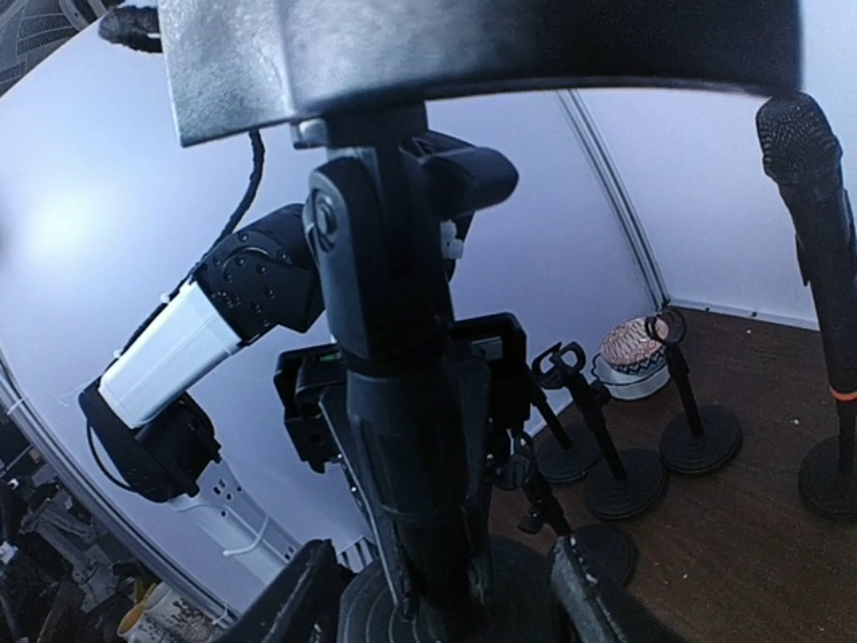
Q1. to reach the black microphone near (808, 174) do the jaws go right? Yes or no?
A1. yes

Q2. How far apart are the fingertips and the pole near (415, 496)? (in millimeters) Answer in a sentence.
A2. Measured at the fingertips, my distance to the pole near (415, 496) is 17 mm.

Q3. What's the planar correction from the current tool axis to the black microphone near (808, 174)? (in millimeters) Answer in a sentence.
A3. The in-plane displacement from the gripper axis to the black microphone near (808, 174) amounts to 191 mm right and 86 mm up.

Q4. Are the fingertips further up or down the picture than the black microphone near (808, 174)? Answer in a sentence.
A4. In the picture, the fingertips appear further down.

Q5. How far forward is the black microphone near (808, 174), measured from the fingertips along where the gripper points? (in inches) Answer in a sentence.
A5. Projected onto the approach axis, the distance from the fingertips to the black microphone near (808, 174) comes to 4.9 in.

